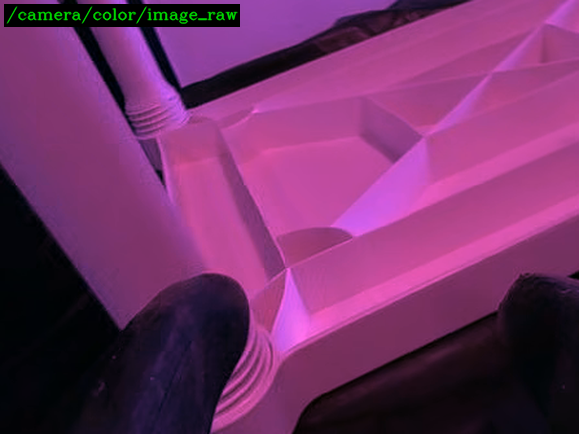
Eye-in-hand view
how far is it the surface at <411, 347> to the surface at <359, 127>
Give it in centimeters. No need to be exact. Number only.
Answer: 19
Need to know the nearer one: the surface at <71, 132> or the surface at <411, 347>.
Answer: surface at <71, 132>
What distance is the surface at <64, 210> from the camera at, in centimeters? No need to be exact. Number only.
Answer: 15
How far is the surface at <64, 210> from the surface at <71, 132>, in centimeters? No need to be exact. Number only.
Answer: 2
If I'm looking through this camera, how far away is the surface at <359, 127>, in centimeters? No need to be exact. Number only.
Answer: 36
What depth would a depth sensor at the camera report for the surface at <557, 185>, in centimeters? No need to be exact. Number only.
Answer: 21
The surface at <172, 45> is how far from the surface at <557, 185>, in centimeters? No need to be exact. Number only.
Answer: 59
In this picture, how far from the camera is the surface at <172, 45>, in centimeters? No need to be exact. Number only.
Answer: 70
